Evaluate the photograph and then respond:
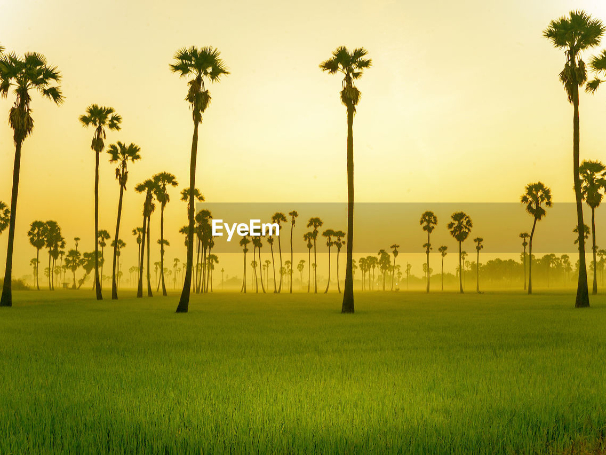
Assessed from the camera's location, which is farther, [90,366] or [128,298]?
[128,298]

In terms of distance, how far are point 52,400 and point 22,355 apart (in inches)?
257

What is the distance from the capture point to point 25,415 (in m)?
7.30

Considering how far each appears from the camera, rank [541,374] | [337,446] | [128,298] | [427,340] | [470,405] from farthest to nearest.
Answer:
[128,298] > [427,340] > [541,374] > [470,405] > [337,446]

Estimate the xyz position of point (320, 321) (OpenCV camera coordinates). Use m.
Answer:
(1.03, 5.61, 27.50)

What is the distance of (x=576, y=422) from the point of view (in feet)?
23.8

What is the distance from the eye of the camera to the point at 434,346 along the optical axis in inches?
636

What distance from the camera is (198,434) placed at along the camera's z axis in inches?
255

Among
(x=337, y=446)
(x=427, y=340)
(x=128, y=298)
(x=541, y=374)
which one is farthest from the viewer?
(x=128, y=298)

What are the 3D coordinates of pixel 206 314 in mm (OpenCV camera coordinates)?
(-7128, 6374, 33832)

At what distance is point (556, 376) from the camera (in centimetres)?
1067

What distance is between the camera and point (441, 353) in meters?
14.4

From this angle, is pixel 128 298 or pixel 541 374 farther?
pixel 128 298

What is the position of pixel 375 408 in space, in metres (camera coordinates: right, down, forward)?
(1.21, 3.05, 7.77)

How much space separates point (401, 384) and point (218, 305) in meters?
40.0

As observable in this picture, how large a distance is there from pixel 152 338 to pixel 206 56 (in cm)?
2634

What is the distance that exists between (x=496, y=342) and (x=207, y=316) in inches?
786

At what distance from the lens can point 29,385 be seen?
9448mm

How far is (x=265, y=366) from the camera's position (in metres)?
12.1

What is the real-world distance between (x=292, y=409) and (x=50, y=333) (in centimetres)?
1596

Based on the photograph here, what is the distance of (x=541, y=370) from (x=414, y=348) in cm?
486

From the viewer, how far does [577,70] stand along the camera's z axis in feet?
123

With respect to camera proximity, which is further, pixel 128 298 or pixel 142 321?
pixel 128 298
